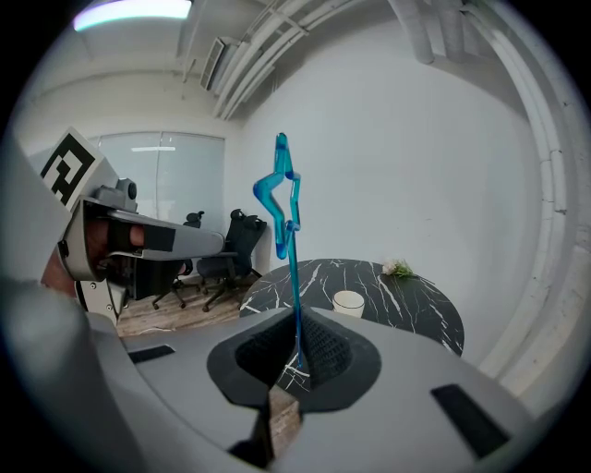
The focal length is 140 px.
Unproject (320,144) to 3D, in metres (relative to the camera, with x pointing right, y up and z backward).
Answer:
(0.181, 0.759, -1.008)

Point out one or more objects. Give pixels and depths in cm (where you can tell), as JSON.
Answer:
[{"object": "cup", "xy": [347, 302], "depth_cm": 35.0}, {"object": "black marbled counter", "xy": [406, 304], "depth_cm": 41.9}, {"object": "star stick", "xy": [294, 276]}]

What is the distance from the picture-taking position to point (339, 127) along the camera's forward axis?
2.839 ft

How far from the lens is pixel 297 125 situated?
3.762 ft

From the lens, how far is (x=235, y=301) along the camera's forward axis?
1.678 metres

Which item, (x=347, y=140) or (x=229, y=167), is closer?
(x=347, y=140)

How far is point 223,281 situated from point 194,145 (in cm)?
223.9

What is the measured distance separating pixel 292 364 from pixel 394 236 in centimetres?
81.0

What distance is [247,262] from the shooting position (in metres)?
1.722

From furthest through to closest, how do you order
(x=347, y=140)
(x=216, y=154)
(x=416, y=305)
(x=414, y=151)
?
(x=216, y=154) > (x=347, y=140) > (x=414, y=151) > (x=416, y=305)

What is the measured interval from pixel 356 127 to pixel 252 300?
1.190 metres

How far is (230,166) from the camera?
2.239 m

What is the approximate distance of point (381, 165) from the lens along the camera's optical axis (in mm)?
722

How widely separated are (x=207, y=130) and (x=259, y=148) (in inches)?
48.19

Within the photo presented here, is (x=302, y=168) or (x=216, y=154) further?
(x=216, y=154)

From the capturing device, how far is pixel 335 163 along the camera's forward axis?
94.5 centimetres

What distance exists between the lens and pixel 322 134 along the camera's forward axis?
38.46 inches

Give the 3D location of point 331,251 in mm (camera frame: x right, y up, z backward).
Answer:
(262, -109, -1079)
